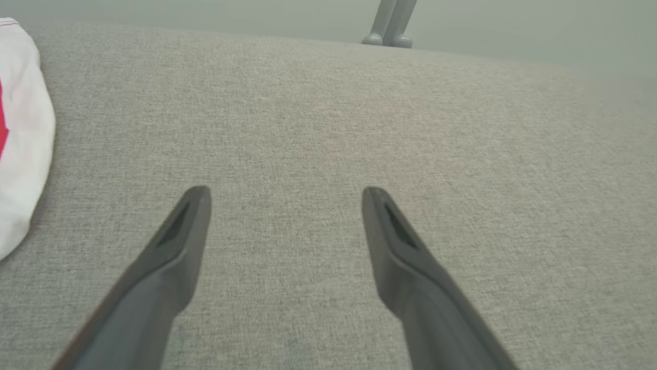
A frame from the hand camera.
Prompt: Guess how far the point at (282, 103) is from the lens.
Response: About 0.259 m.

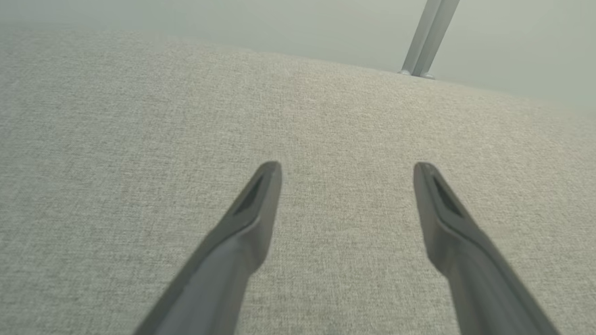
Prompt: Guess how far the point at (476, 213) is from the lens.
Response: About 0.216 m.

